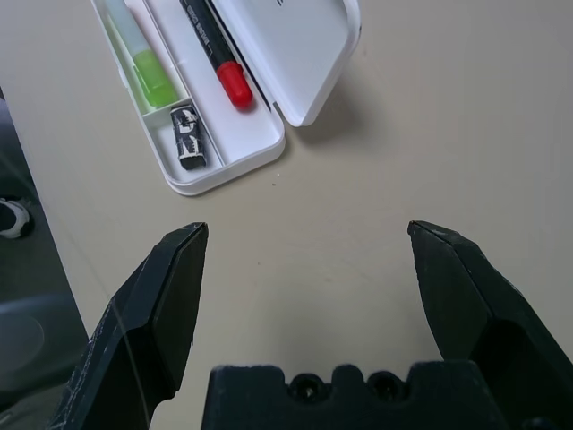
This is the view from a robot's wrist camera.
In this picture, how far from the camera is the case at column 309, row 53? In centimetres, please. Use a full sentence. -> From the viewpoint of this photo, the case at column 309, row 53 is 20.6 centimetres away.
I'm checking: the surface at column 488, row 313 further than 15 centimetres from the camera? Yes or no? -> No.
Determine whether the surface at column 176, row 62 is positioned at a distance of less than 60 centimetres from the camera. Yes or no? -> Yes.
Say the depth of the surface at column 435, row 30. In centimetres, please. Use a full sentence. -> Relative to the camera, the surface at column 435, row 30 sits at a depth of 27.1 centimetres.
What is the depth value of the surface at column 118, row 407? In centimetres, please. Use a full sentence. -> Measured from the camera, the surface at column 118, row 407 is 7.1 centimetres away.
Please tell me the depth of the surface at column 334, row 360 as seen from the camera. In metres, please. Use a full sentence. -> Relative to the camera, the surface at column 334, row 360 sits at a depth of 0.199 metres.
